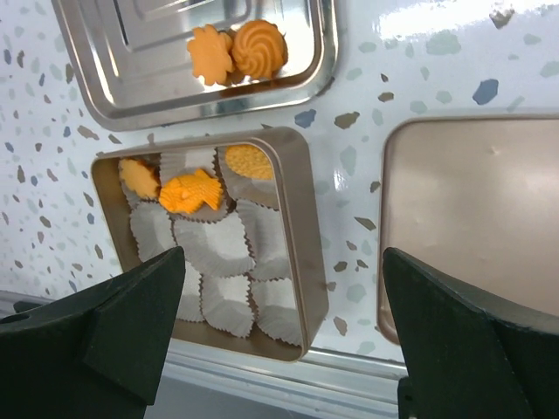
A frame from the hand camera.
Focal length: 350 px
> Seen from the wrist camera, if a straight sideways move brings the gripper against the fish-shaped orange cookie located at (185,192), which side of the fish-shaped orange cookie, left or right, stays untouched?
left
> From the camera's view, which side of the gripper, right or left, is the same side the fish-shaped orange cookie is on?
left
